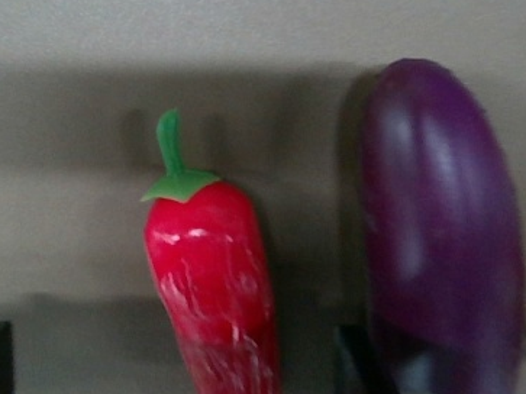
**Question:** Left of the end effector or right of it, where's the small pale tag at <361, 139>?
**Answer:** No small pale tag in view, so I can't say.

**Question:** Where in the image can you see the red chili pepper?
**Answer:** <213, 278>

**Question:** Is there a purple eggplant in this image? Answer yes or no.
**Answer:** yes

